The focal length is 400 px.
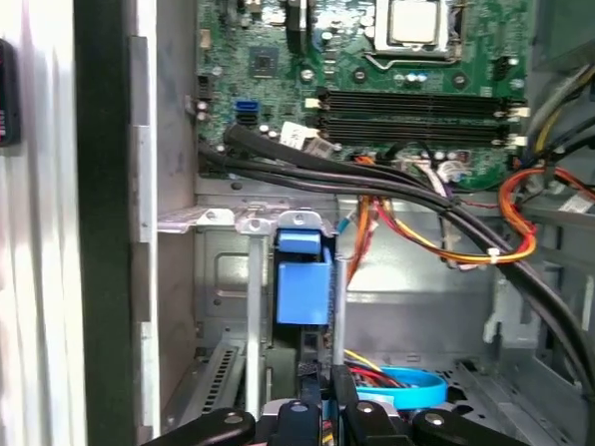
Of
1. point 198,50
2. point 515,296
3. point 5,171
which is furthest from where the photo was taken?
point 5,171

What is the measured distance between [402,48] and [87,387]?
283mm

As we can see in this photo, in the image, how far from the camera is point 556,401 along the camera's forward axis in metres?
0.25

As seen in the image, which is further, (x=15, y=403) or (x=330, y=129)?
(x=15, y=403)

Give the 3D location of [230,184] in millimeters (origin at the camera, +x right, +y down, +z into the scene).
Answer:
(-52, -30, 310)

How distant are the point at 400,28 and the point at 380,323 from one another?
231 mm

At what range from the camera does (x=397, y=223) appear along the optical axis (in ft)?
0.79

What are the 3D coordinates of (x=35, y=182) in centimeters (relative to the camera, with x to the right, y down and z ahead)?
(-21.1, -3.3, 31.7)

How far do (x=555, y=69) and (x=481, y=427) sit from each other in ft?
0.99

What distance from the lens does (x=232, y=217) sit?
162 mm

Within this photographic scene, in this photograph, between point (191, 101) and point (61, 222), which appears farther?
point (61, 222)

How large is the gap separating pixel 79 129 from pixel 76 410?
29.7 centimetres

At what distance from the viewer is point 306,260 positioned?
16.7 cm

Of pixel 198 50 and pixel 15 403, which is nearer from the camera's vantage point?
pixel 198 50

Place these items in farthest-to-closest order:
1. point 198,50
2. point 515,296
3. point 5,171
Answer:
point 5,171
point 198,50
point 515,296

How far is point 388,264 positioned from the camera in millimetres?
326

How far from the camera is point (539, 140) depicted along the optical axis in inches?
11.45

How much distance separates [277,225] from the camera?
16.2cm

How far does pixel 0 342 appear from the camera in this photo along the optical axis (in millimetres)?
332

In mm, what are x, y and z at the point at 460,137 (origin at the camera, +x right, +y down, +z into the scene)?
(122, -64, 293)

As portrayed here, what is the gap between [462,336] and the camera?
1.093 feet

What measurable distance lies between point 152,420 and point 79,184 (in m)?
0.10

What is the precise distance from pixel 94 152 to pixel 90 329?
67 millimetres
